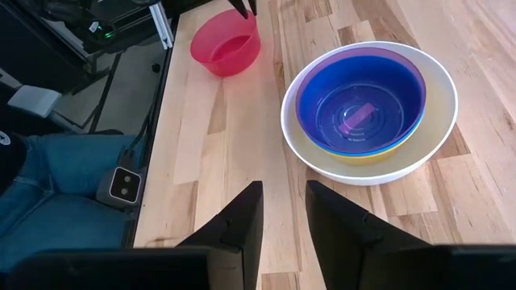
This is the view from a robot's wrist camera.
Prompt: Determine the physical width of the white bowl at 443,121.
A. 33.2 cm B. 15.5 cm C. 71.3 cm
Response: B

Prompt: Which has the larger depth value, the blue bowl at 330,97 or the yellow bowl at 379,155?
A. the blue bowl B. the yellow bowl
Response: A

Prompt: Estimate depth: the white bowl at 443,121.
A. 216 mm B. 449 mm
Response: A

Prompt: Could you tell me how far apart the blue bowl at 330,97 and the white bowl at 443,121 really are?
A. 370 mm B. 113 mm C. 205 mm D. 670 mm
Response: B

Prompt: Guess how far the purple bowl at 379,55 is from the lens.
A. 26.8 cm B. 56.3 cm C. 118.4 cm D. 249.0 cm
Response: A

